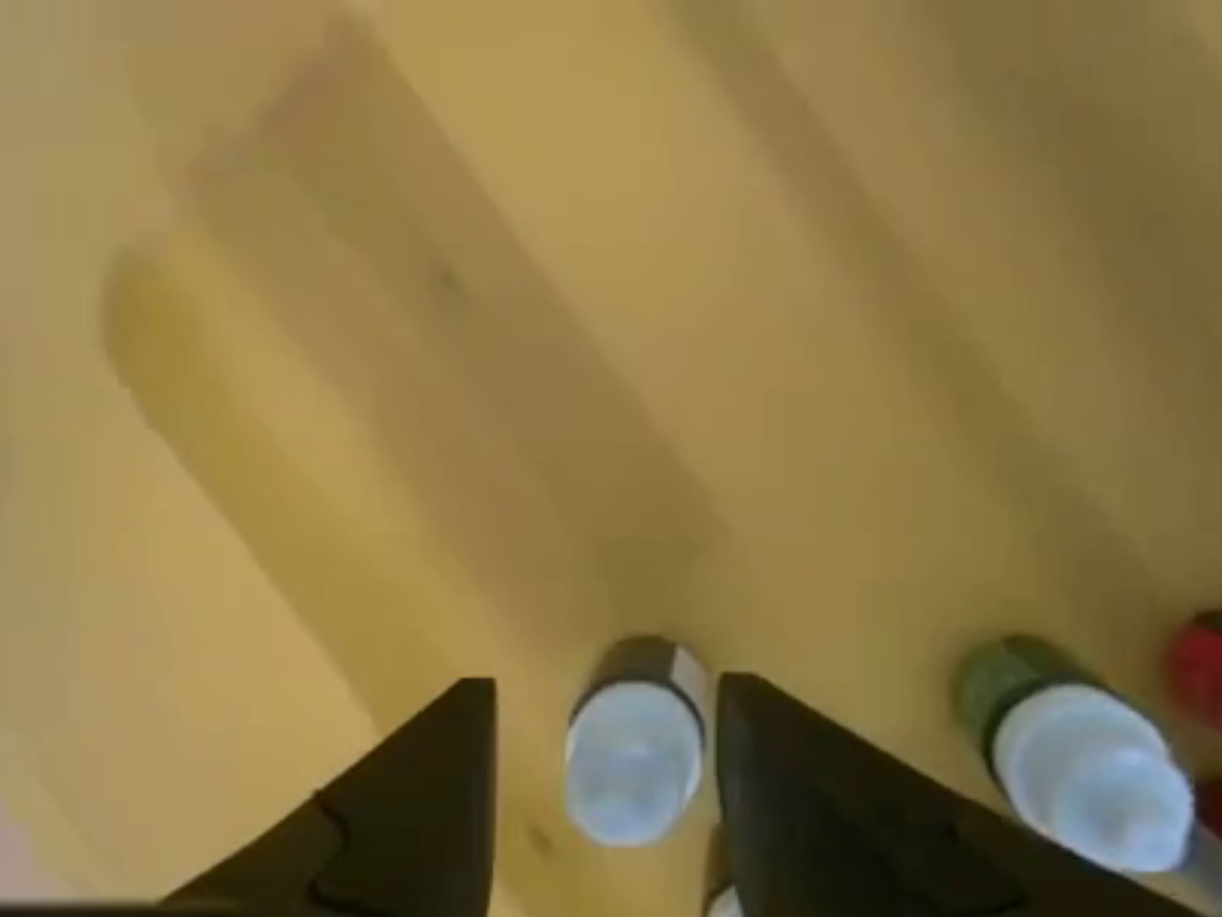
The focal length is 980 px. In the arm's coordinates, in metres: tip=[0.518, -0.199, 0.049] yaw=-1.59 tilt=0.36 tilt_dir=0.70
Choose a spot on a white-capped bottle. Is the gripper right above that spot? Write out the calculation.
White-capped bottle: pixel (630, 755)
Spot straight below the gripper: (635, 693)
Offset right in the image: about -0.001 m
Offset up in the image: about -0.007 m
Image right, in the arm's axes = (cos(yaw), sin(yaw)) = (cos(-1.59), sin(-1.59)) = (-0.019, -1.000)
Image up, in the arm's axes = (-sin(yaw), cos(yaw)) = (1.000, -0.019)
Move = offset right * image right + offset up * image up = -0.001 * (-0.019, -1.000) + (-0.007) * (1.000, -0.019) = (-0.007, 0.001) m
Target = tip + move = (0.518, -0.199) + (-0.007, 0.001) = (0.511, -0.198) m
Length of the move = sqrt((-0.007)^2 + 0.001^2) = 0.007 m
Lined up (within 0.02 m)? 0.007 < 0.02, so yes
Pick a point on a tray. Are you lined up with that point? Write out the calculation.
Tray: pixel (307, 361)
Spot straight below the gripper: (635, 693)
Offset right in the image: about -0.057 m
Offset up in the image: about 0.046 m
Image right, in the arm's axes = (cos(yaw), sin(yaw)) = (cos(-1.59), sin(-1.59)) = (-0.019, -1.000)
Image up, in the arm's axes = (-sin(yaw), cos(yaw)) = (1.000, -0.019)
Move = offset right * image right + offset up * image up = -0.057 * (-0.019, -1.000) + 0.046 * (1.000, -0.019) = (0.047, 0.056) m
Target = tip + move = (0.518, -0.199) + (0.047, 0.056) = (0.565, -0.143) m
Length of the move = sqrt(0.047^2 + 0.056^2) = 0.073 m
Lined up (within 0.02 m)? 0.073 >= 0.02, so no
